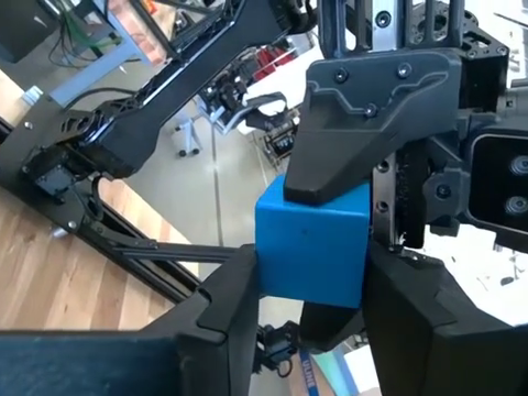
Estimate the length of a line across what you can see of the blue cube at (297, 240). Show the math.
Real size ≈ 2.9 cm
Edge pixels: (255, 238), (366, 245)
Size in the image = √((366 - 255)² + (245 - 238)²) = 111 px
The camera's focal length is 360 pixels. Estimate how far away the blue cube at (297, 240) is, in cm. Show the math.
Distance from the camera = focal length · real size / size in the image = 360 · 2.9 / 111 = 9.4 cm
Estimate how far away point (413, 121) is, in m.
0.125
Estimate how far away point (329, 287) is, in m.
0.097
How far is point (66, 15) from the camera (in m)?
2.071
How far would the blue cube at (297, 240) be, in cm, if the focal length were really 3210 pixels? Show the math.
Distance from the camera = focal length · real size / size in the image = 3210 · 2.9 / 111 = 83.9 cm
